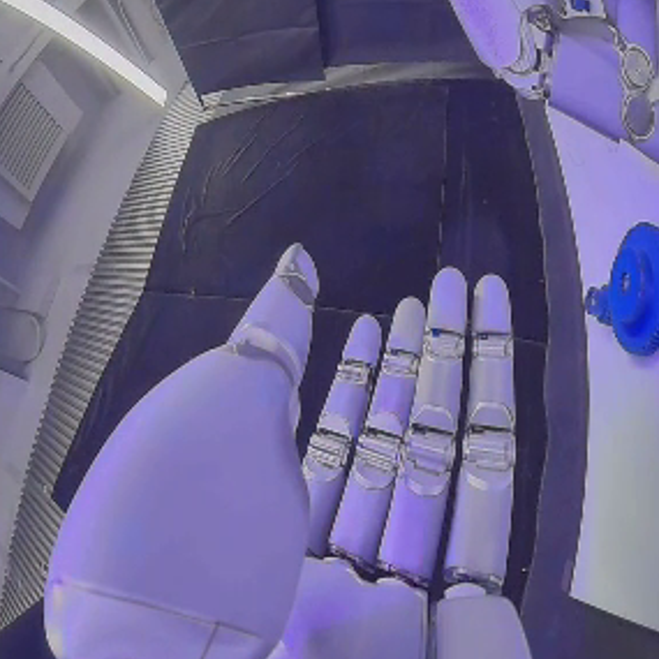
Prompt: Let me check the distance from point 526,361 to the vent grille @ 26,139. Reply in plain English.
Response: The distance is about 240.8 cm.

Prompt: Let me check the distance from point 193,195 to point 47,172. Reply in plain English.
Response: The distance is about 123.0 cm.

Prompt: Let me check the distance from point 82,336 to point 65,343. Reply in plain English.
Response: The distance is about 13.0 cm.

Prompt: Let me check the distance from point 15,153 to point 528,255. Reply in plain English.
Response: The distance is about 234.9 cm.

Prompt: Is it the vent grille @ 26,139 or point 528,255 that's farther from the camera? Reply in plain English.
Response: That's the vent grille @ 26,139.

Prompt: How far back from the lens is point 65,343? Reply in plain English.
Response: Roughly 107.3 cm.

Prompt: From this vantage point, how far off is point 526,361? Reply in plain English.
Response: Roughly 60.4 cm.

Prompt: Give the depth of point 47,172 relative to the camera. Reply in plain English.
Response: Maybe 134.5 cm.

